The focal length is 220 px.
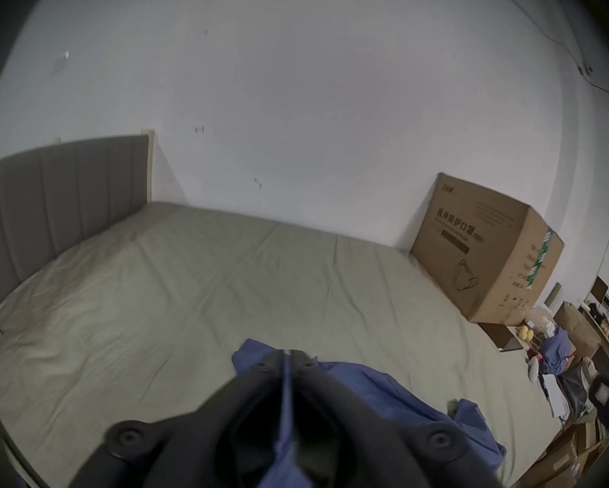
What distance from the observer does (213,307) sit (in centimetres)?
44.9

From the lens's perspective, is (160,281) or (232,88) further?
(232,88)

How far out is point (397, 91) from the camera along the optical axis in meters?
0.849

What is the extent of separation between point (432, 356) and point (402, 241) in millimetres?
827

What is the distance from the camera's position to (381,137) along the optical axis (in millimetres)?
954

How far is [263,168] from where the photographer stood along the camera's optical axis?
98.8 centimetres

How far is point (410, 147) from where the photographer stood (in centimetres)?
97.7

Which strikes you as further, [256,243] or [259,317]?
[256,243]

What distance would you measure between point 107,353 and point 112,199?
702 millimetres

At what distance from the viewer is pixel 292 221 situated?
1108 millimetres

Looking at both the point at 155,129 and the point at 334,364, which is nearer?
the point at 334,364

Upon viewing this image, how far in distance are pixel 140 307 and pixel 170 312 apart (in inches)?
2.92

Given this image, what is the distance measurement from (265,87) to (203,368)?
1073 mm

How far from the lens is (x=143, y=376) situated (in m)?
0.249

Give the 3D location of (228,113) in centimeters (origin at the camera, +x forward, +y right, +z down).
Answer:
(86.3, -33.9, -61.8)

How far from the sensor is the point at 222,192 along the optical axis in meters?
1.019

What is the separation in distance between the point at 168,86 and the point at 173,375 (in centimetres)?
120.9

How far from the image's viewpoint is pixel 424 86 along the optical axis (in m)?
0.828

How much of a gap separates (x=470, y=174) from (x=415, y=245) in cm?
57.6

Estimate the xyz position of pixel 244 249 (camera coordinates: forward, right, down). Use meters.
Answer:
(0.736, -0.209, 0.017)

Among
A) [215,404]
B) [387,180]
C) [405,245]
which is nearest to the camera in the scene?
[215,404]

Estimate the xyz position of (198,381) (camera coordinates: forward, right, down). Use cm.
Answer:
(28.4, -17.4, 22.9)

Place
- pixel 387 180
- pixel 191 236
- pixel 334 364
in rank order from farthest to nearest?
1. pixel 387 180
2. pixel 191 236
3. pixel 334 364
